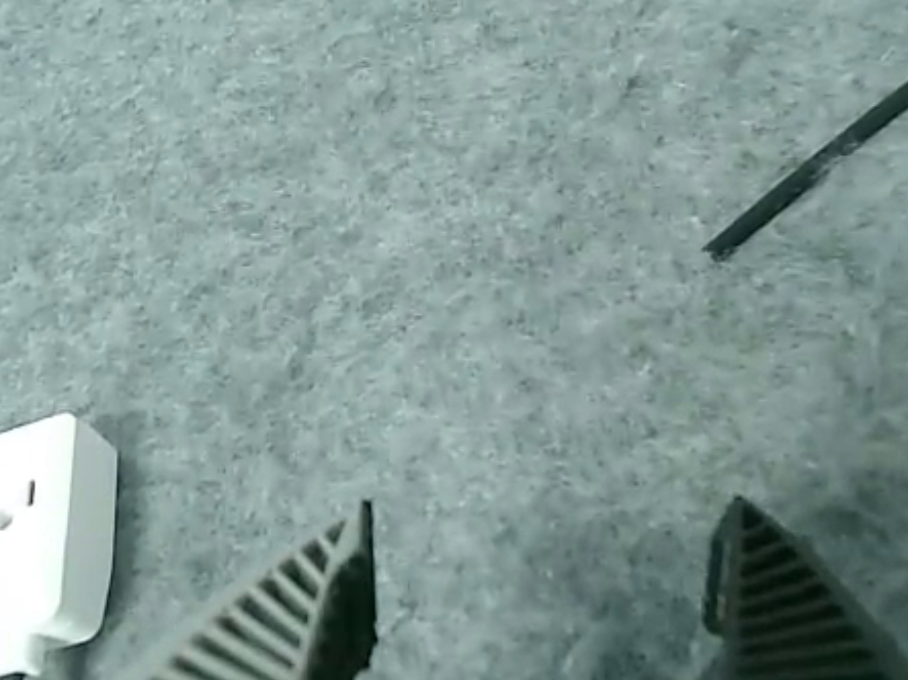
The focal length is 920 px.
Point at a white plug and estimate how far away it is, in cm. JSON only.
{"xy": [31, 537], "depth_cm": 17.5}
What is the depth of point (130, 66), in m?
0.26
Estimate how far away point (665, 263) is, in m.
0.19
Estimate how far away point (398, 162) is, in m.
0.22
